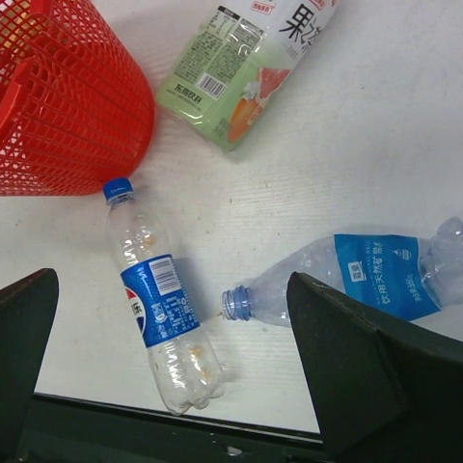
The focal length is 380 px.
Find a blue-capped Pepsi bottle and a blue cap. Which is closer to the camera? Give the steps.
Blue-capped Pepsi bottle: pixel (185, 367), depth: about 34.7 cm
Blue cap: pixel (117, 187), depth: about 39.7 cm
Comparison: 34.7 < 39.7
Closer to the camera: blue-capped Pepsi bottle
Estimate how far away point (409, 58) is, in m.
0.331
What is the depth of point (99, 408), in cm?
44.0
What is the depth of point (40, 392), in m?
0.474
